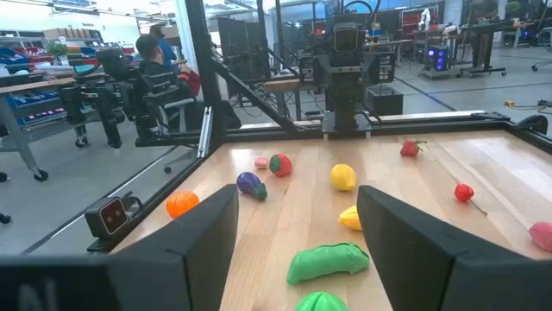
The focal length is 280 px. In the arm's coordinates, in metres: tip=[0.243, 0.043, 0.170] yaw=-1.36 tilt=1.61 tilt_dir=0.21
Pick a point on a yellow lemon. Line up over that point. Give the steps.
Yellow lemon: at (341, 174)
Spot straight below the gripper: below the picture
Offset right in the picture ≈ 0.086 m
Offset up in the picture ≈ 0.339 m
Picture right, in the arm's axes = (cos(yaw), sin(yaw)) = (cos(-1.36), sin(-1.36)) = (0.209, -0.978)
Picture up, in the arm's axes = (-sin(yaw), cos(yaw)) = (0.978, 0.209)
Move = offset right · picture right + offset up · picture up = 0.086 · (0.209, -0.978) + 0.339 · (0.978, 0.209) = (0.350, -0.013) m
New position = tip + move = (0.243, 0.043) + (0.350, -0.013) = (0.593, 0.030) m
Length of the move = √(0.350² + (-0.013)²) = 0.350 m
Lined up to begin with (within 0.02 m)? 0.350 ≥ 0.02, so no
